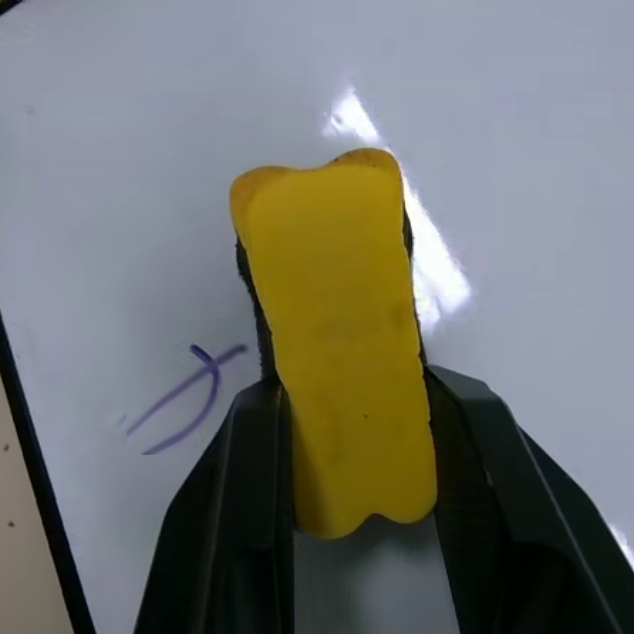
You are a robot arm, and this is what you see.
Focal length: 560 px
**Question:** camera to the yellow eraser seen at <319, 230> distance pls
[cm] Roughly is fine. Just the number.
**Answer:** 9

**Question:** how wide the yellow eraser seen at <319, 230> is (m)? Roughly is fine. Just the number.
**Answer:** 0.02

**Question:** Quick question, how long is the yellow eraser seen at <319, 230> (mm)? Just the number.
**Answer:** 56

